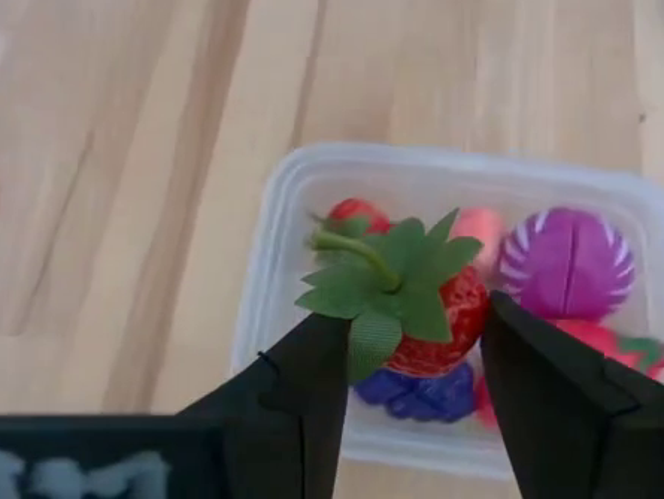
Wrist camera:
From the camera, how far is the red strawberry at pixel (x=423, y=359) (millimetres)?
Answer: 98 millimetres
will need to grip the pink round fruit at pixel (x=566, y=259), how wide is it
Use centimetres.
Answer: 5.2 centimetres
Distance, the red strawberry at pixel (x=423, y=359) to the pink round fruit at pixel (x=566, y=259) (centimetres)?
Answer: 12.3 centimetres
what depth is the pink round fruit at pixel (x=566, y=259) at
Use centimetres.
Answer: 19.8 centimetres
